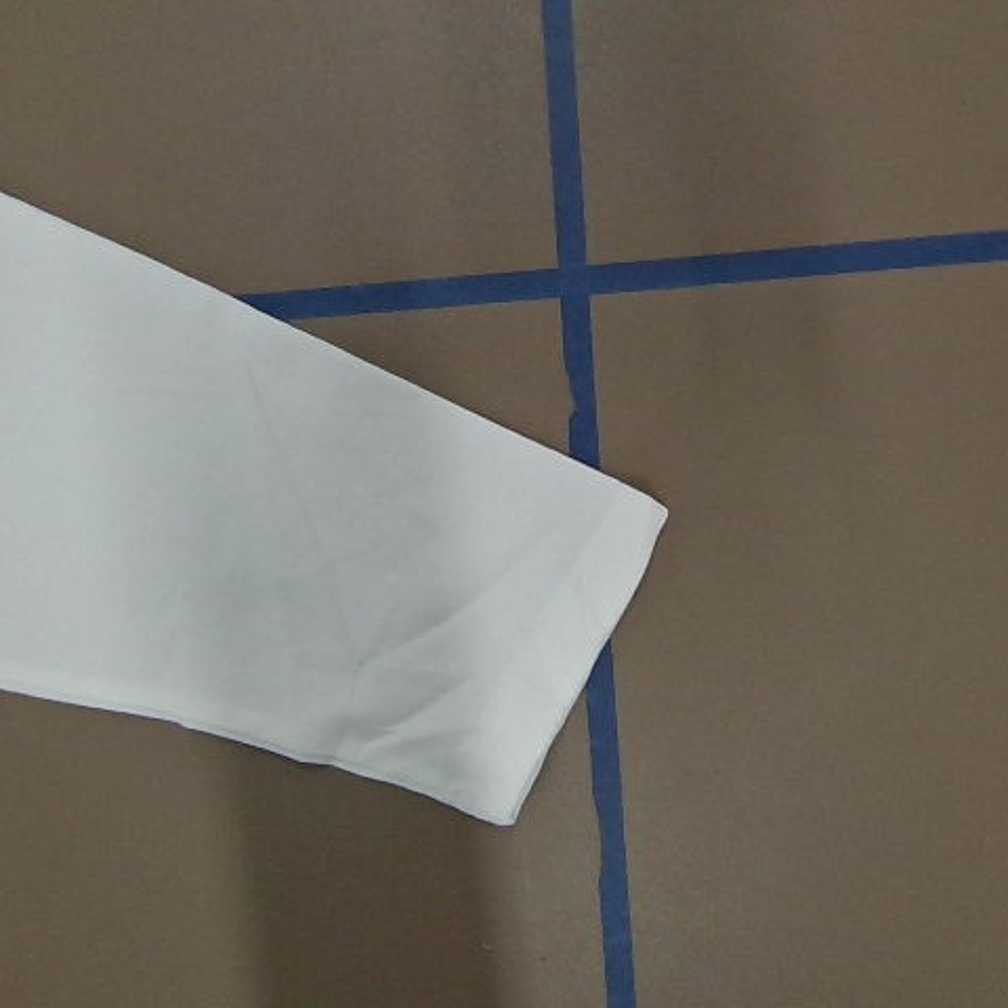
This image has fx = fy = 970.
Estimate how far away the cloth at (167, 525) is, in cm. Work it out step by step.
Real size ≈ 15.0 cm
Opposite edges: (88, 705), (260, 315)
Apparent size = √((260 − 88)² + (705 − 315)²) = 426 px
Distance = focal length × real size ÷ apparent size = 970 × 15.0 ÷ 426 = 34.2 cm
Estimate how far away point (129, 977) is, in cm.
34.5
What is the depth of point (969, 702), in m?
0.329
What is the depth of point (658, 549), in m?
0.332
